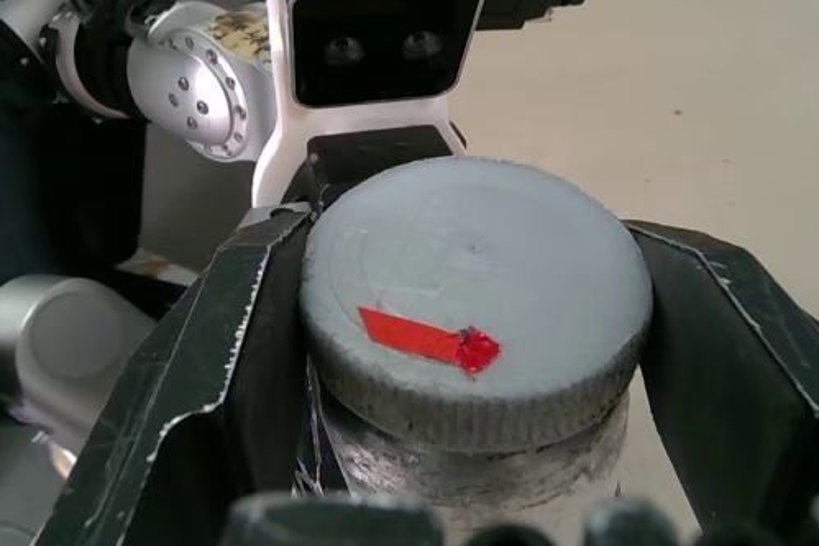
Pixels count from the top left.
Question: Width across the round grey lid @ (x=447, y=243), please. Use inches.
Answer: 1.7 inches

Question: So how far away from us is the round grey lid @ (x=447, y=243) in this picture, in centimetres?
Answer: 9.1 centimetres

